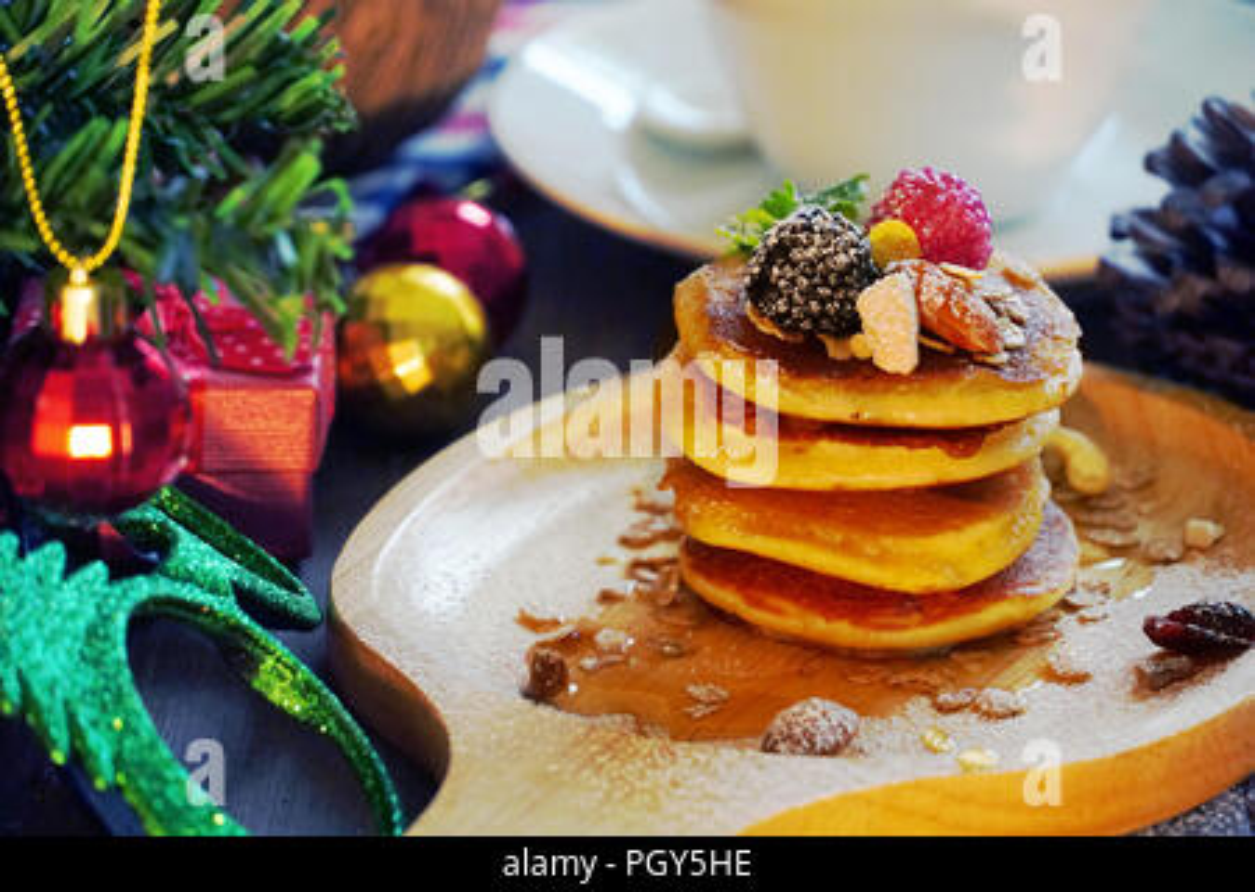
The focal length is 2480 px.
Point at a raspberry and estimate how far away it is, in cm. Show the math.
Position in the image: (941, 216)
Edge pixels: (891, 185), (991, 252)
Apparent span = sqrt((991 - 891)**2 + (252 - 185)**2) = 120 px
True span ~ 2.6 cm
Distance = focal length * true span / apparent span = 2480 * 2.6 / 120 = 53.7 cm
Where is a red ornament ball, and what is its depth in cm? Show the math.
Position in the image: (458, 252)
Edge pixels: (389, 218), (525, 288)
Apparent span = sqrt((525 - 389)**2 + (288 - 218)**2) = 153 px
True span ~ 4.1 cm
Distance = focal length * true span / apparent span = 2480 * 4.1 / 153 = 66.5 cm
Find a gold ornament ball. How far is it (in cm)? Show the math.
Position in the image: (411, 349)
Edge pixels: (408, 436), (416, 266)
Apparent span = sqrt((416 - 408)**2 + (436 - 266)**2) = 170 px
True span ~ 4.2 cm
Distance = focal length * true span / apparent span = 2480 * 4.2 / 170 = 61.3 cm
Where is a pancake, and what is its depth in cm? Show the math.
Position in the image: (865, 380)
Edge pixels: (681, 341), (1077, 383)
Apparent span = sqrt((1077 - 681)**2 + (383 - 341)**2) = 398 px
True span ~ 8.3 cm
Distance = focal length * true span / apparent span = 2480 * 8.3 / 398 = 51.7 cm
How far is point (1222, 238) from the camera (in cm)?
59.2
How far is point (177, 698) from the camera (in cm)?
51.9
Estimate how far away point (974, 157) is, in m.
0.676
